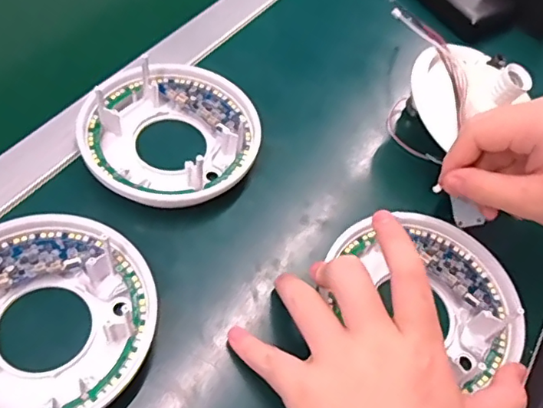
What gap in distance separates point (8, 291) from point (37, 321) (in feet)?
0.089

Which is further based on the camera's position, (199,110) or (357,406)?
(199,110)

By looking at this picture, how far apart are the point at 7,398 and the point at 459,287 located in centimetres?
28.7

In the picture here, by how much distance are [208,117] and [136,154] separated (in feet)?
0.205

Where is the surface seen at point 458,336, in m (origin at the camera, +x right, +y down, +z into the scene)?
(0.124, 0.088, 0.355)

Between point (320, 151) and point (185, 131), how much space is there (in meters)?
0.111

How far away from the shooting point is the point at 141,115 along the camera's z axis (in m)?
0.423

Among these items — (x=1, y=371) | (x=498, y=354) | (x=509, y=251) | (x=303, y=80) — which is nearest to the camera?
(x=1, y=371)

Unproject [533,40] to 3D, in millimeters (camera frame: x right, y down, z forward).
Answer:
(277, -173, 565)

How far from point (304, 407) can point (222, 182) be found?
17.6cm

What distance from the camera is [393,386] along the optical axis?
26.5cm

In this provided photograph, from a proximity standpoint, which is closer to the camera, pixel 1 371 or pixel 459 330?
pixel 1 371

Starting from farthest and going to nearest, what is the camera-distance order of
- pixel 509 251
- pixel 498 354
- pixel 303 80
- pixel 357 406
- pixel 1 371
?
1. pixel 303 80
2. pixel 509 251
3. pixel 498 354
4. pixel 1 371
5. pixel 357 406

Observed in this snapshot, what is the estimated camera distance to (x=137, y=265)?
0.337 meters

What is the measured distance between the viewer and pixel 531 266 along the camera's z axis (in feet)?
1.283

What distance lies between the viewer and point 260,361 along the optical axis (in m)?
0.305

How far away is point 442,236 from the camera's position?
0.384 meters

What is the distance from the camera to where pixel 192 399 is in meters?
0.314

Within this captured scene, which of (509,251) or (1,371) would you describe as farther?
(509,251)

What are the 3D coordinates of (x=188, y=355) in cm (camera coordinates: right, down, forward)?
(-5.1, 9.3, 32.9)

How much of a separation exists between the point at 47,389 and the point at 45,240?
0.309 ft

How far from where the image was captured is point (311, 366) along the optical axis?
28.2 centimetres

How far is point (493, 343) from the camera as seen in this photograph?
1.143 ft
